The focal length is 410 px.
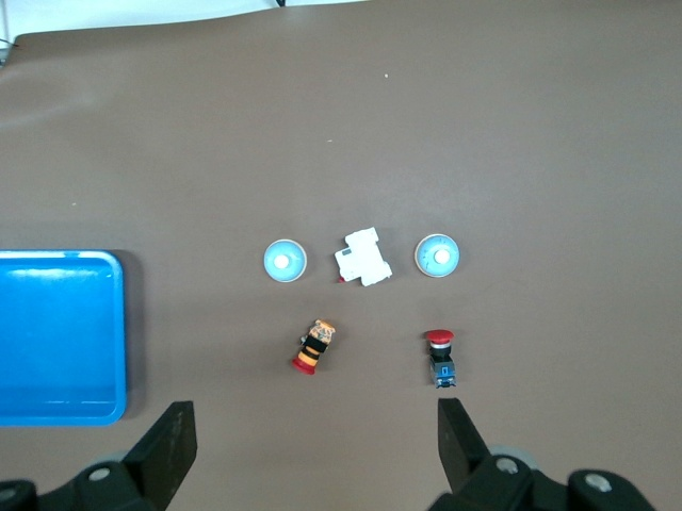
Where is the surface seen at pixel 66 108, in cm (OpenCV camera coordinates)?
(-42.3, -22.8, 62.4)

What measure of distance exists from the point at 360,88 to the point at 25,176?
532mm

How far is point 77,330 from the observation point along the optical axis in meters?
0.63

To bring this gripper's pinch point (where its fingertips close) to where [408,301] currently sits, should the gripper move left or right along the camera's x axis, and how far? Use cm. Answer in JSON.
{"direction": "right", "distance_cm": 10.9}

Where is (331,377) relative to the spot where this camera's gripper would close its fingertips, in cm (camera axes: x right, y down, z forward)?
(-0.7, 12.4, 46.5)

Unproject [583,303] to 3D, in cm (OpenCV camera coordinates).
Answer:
(35.8, 7.0, 61.2)

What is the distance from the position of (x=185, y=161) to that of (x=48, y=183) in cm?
21.9

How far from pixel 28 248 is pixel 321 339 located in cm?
47.8

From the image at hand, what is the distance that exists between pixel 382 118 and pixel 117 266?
1.463 feet

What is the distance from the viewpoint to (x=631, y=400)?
24.22 inches

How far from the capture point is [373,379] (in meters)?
0.63

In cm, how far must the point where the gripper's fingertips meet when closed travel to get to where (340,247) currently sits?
46.2

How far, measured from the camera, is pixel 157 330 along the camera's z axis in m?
0.63

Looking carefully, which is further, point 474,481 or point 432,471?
point 432,471

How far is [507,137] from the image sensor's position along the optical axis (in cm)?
60.5

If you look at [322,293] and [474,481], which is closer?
[474,481]

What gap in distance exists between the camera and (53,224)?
631 mm

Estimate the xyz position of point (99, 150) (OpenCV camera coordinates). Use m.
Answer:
(-0.373, -0.163, 0.625)

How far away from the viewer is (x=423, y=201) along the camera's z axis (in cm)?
61.3

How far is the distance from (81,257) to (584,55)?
0.79 metres

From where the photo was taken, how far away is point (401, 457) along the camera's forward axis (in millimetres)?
630

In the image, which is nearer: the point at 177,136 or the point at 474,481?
the point at 474,481

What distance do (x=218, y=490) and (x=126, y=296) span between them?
0.34 metres

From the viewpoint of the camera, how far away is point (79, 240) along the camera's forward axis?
63.1 centimetres

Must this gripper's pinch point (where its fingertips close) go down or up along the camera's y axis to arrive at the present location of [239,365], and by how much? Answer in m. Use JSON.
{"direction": "down", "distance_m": 0.107}
